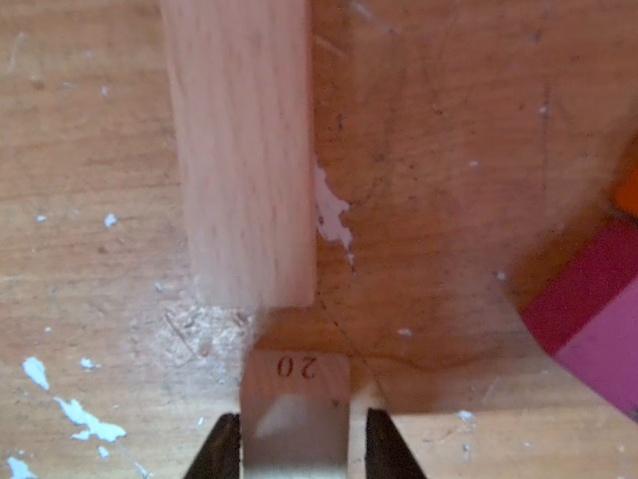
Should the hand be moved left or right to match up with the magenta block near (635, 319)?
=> Right
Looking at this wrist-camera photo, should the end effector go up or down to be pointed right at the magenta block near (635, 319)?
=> Up
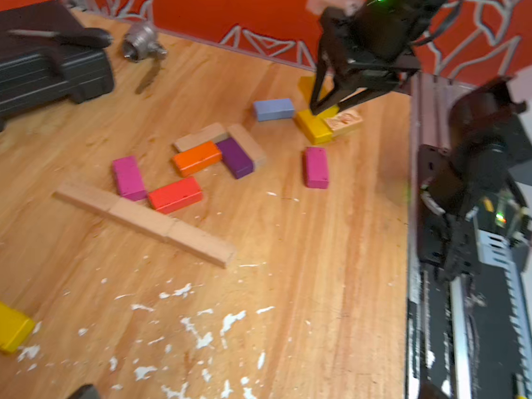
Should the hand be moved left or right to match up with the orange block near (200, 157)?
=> Left
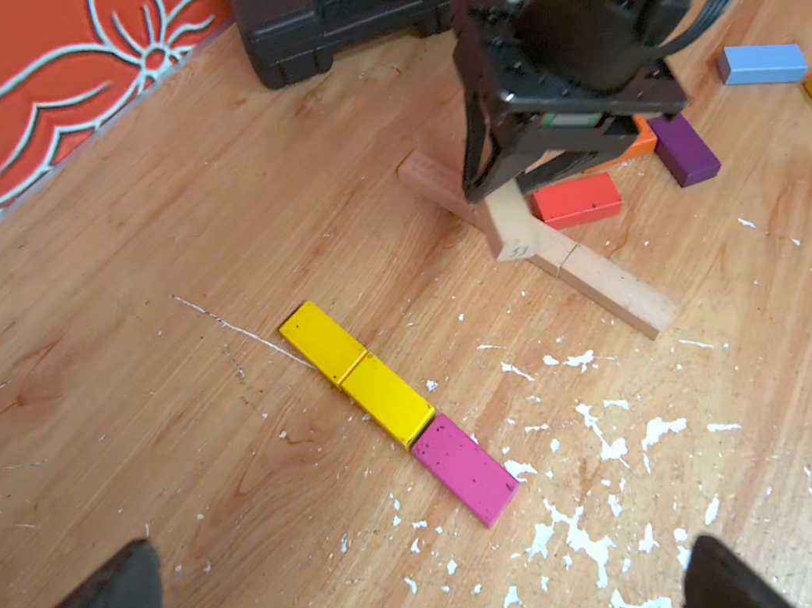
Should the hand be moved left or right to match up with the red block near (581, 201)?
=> Right
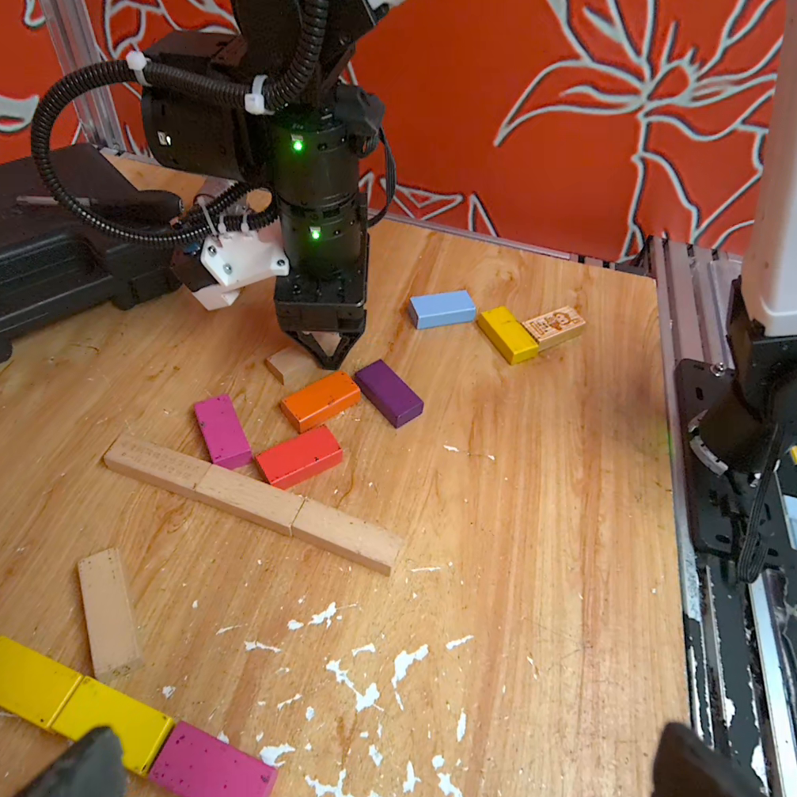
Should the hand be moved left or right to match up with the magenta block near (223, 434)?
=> Left
